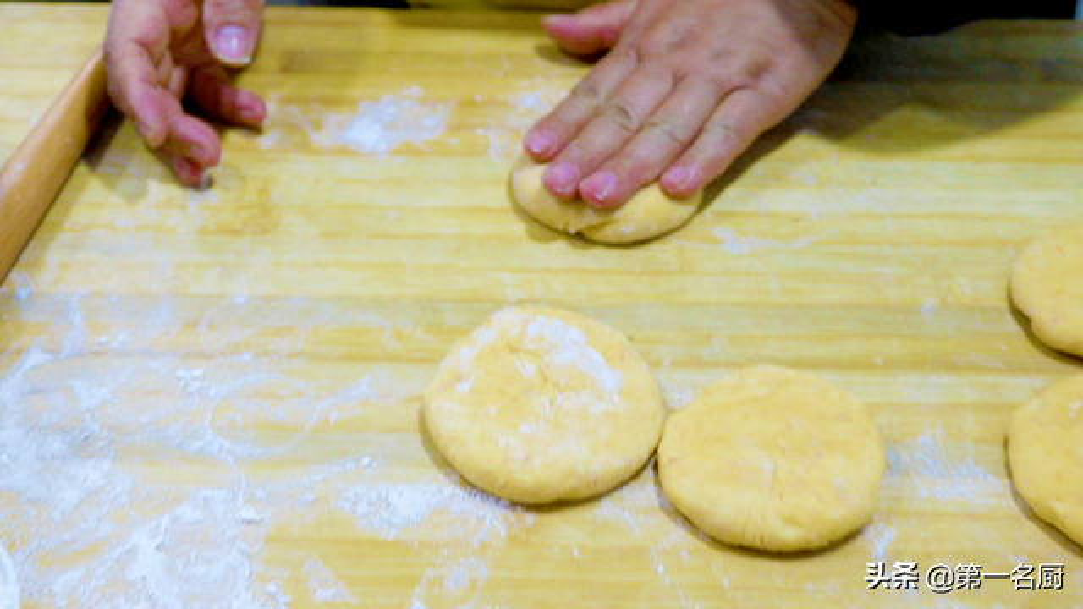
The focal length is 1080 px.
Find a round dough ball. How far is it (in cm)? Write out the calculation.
Location: (544, 406)
Edge pixels: (425, 398), (664, 415)
Span in pixels = sqrt((664 - 425)^2 + (415 - 398)^2) = 240 px
Actual span: about 9.5 cm
Distance = focal length * actual span / span in pixels = 1080 * 9.5 / 240 = 42.8 cm
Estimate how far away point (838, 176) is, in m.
0.534
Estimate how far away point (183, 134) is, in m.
0.521
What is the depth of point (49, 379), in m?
0.458
